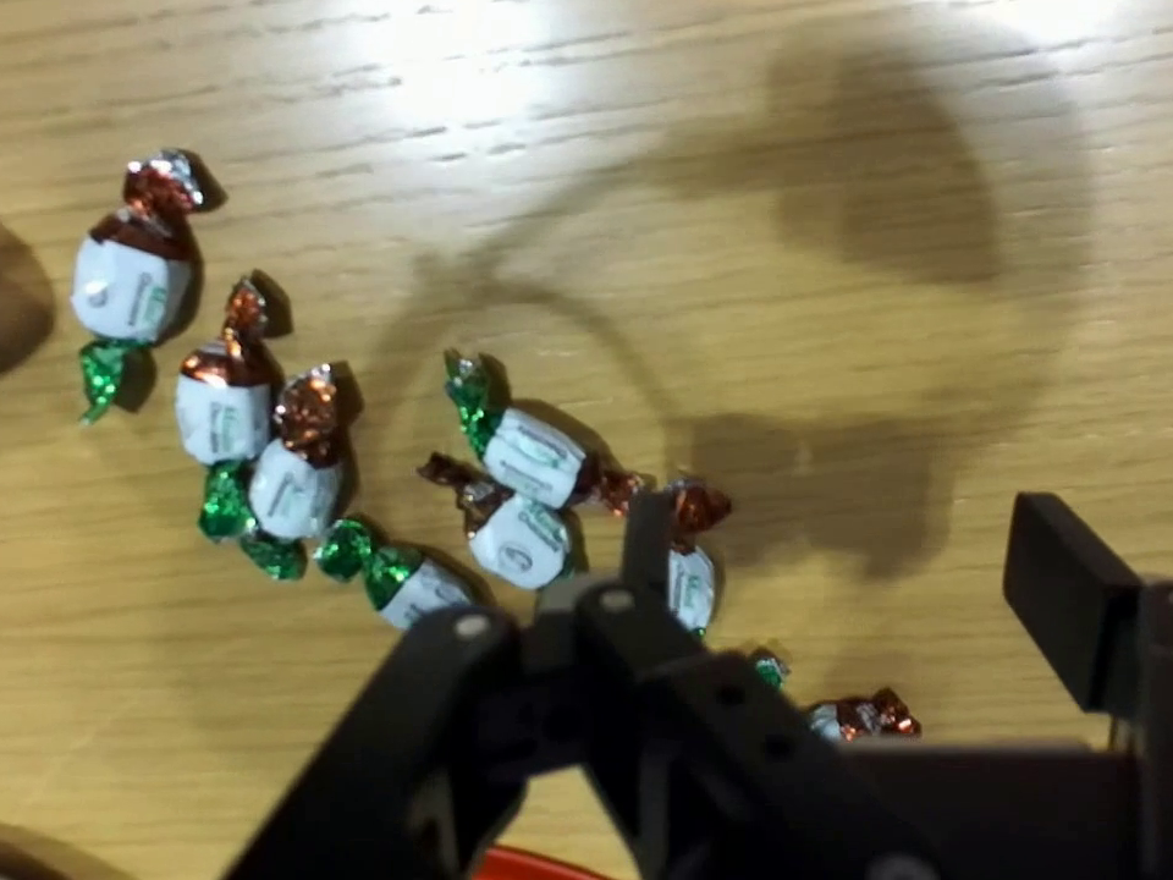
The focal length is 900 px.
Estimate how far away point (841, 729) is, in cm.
23.8
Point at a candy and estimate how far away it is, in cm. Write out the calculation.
Pixel: (534, 460)
Edge pixels: (446, 386), (607, 508)
Size in the image = √((607 − 446)² + (508 − 386)²) = 202 px
True size ≈ 4.8 cm
Depth = focal length × true size / size in the image = 900 × 4.8 / 202 = 21.4 cm
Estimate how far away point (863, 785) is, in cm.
7.9
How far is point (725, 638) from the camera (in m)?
0.241
